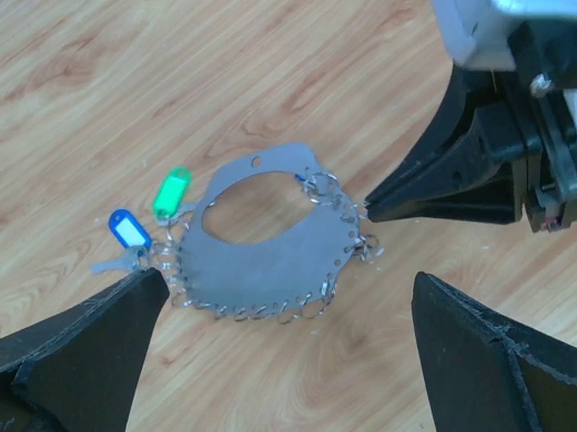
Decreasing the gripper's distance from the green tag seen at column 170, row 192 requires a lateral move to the left.
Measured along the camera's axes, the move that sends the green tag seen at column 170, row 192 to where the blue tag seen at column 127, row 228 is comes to 0.035 m left, 0.031 m down and 0.006 m back.
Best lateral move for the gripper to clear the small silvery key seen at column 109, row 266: right.
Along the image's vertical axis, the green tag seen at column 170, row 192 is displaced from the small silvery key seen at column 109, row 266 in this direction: up.
